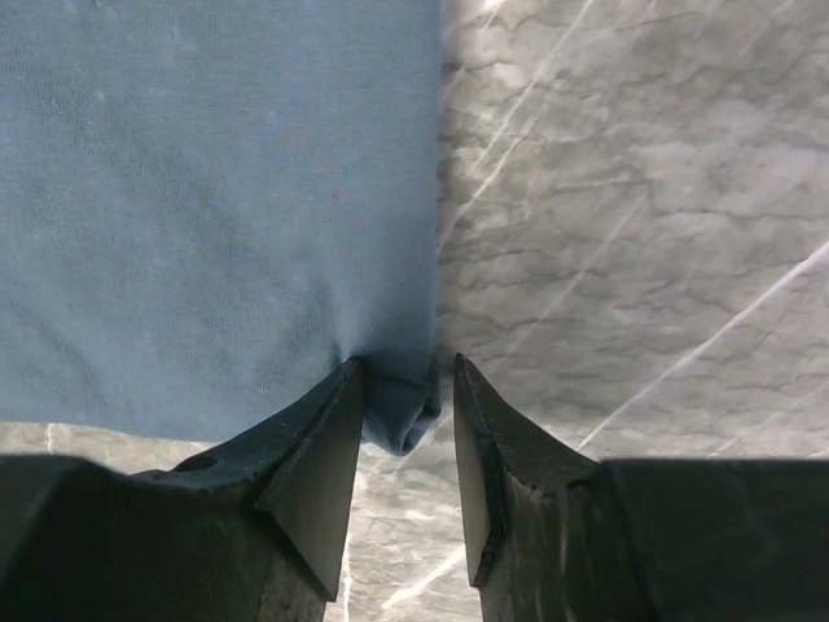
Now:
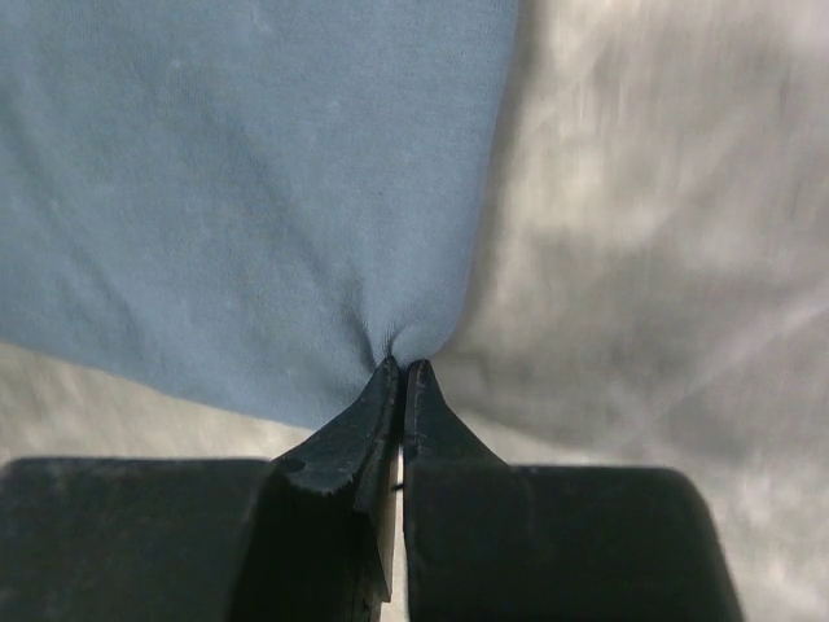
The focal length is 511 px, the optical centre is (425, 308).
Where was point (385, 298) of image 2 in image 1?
moved
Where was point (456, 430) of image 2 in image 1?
on the gripper
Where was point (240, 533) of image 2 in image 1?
on the gripper
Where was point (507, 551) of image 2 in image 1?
on the gripper
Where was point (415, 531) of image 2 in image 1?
on the gripper
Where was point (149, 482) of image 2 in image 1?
on the gripper
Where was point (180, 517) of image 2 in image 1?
on the gripper
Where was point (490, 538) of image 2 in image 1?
on the gripper
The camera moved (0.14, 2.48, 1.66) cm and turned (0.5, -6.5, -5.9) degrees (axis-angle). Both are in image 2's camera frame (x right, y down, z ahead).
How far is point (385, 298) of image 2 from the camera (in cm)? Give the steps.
Same point in image 1: it moved, so can't triangulate
Depth ≈ 13.5 cm
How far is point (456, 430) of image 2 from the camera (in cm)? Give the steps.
Same point in image 1: it moves with the camera, so can't triangulate
Depth ≈ 9.2 cm
